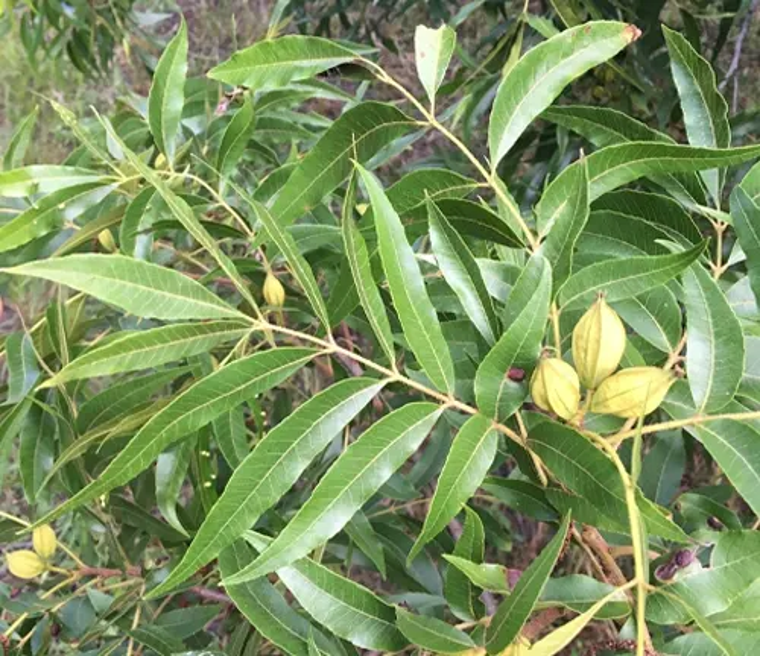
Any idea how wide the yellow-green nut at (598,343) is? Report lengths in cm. 1.8 centimetres
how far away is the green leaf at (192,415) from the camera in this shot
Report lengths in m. 0.454 metres
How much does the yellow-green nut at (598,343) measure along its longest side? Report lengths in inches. 1.3 inches
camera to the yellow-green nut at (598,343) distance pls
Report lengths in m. 0.436 metres
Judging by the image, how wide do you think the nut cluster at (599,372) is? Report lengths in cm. 5.0 centimetres
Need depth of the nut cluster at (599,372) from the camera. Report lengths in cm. 44.4 centimetres
